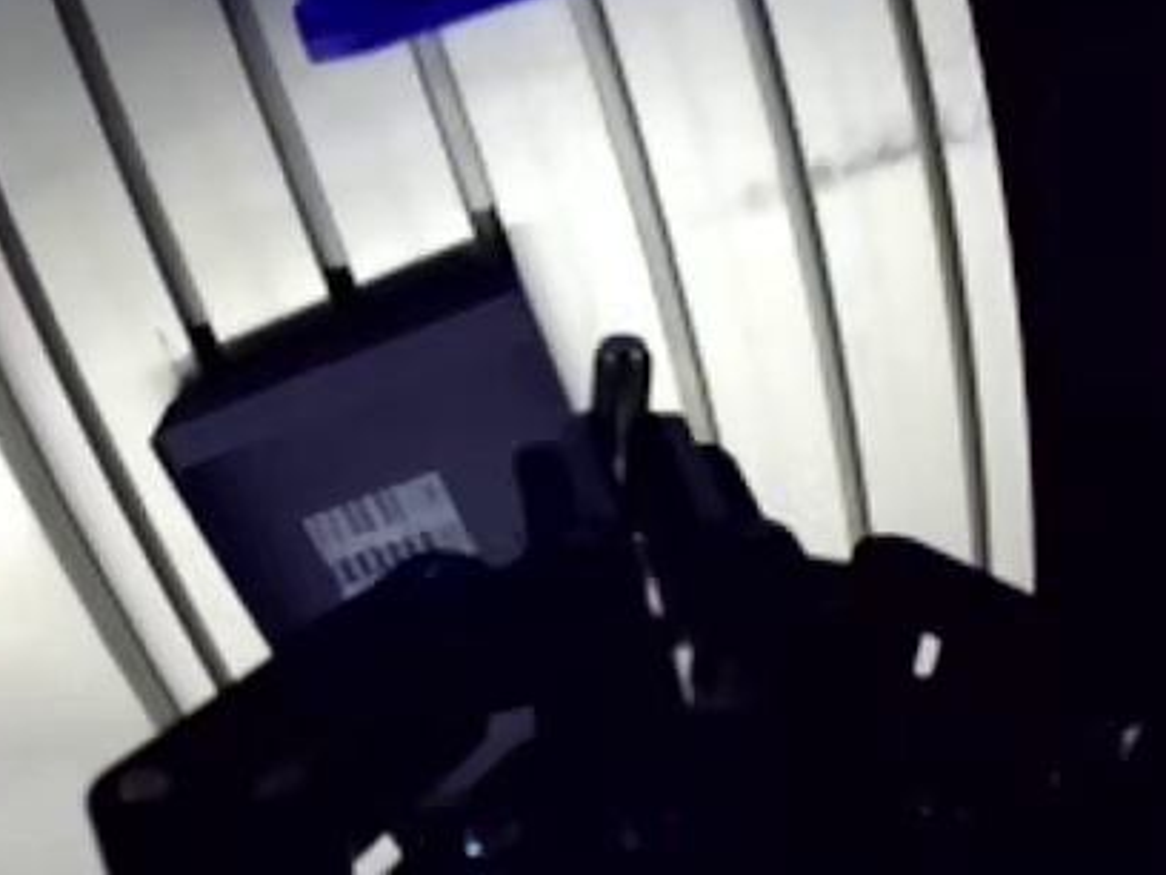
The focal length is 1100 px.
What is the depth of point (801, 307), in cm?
35.2
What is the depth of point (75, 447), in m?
0.374
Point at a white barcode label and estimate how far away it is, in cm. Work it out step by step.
Pixel: (395, 521)
Edge pixels: (323, 557), (456, 511)
Size in pixels = √((456 - 323)² + (557 - 511)²) = 141 px
True size ≈ 5.0 cm
Depth = focal length × true size / size in pixels = 1100 × 5.0 / 141 = 39.0 cm
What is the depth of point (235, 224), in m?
0.344
